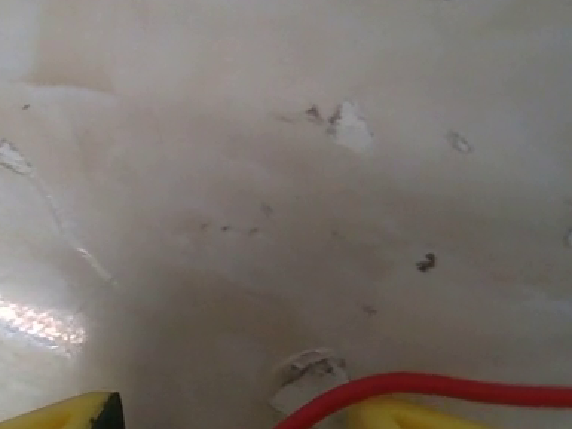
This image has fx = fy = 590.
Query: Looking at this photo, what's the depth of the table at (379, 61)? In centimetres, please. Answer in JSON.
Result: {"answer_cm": 8.8}
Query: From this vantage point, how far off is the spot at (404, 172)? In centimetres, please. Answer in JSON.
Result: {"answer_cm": 8.9}
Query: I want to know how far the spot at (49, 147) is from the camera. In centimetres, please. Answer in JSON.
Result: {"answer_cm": 9.1}
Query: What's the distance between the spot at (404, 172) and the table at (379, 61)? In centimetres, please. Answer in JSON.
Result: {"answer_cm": 1.7}
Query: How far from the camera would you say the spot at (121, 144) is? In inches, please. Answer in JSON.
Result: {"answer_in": 3.6}
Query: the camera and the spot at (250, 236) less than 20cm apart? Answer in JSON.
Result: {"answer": true}
